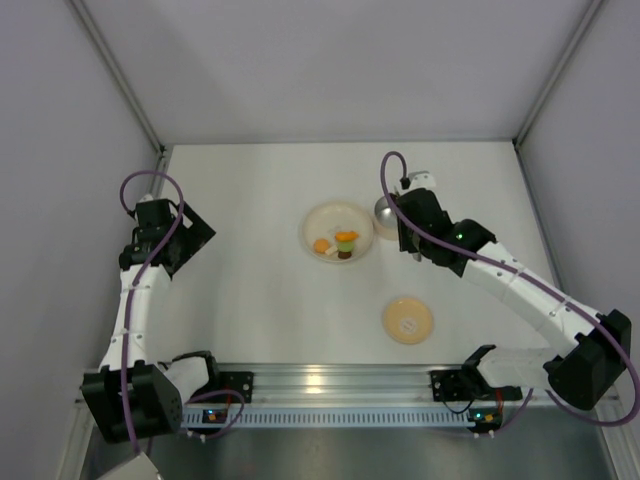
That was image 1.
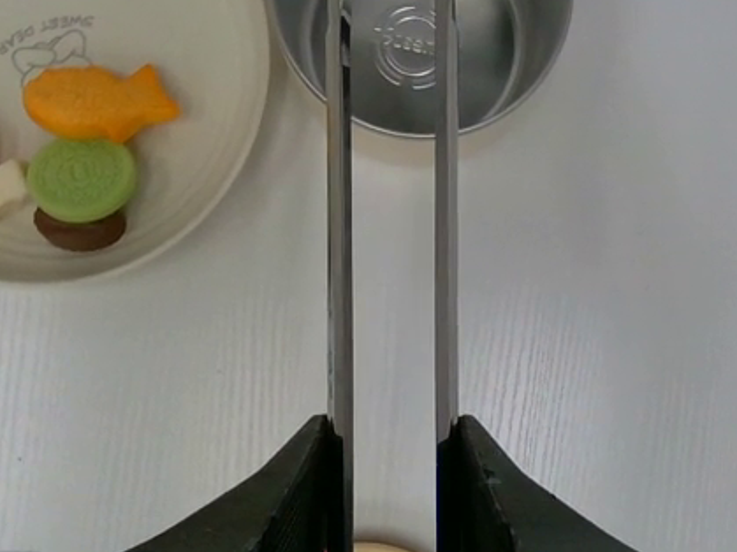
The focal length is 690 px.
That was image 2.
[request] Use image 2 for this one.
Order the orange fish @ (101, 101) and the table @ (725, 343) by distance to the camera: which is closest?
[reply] Pretty sure it's the orange fish.
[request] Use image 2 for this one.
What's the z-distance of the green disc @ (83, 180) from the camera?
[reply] 0.292 meters from the camera.
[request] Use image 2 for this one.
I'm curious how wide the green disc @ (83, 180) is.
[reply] I'd say 0.046 meters.
